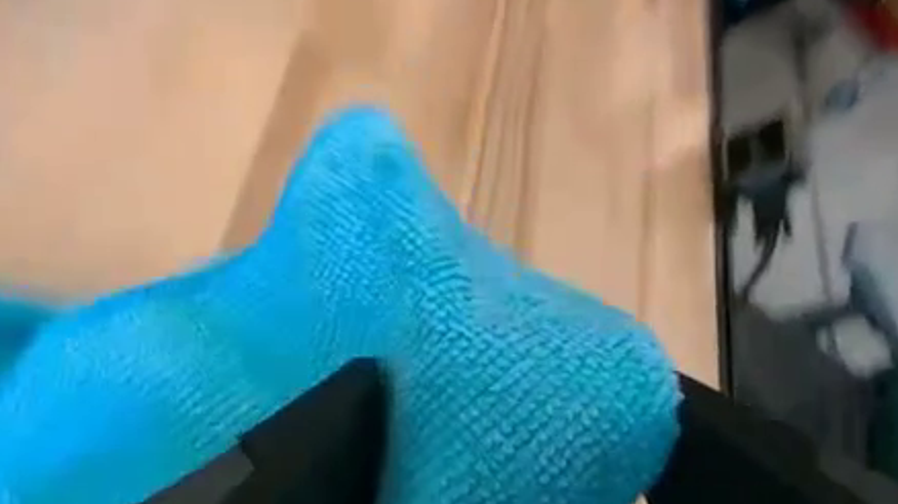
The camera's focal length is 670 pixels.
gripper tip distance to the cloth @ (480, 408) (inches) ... 1
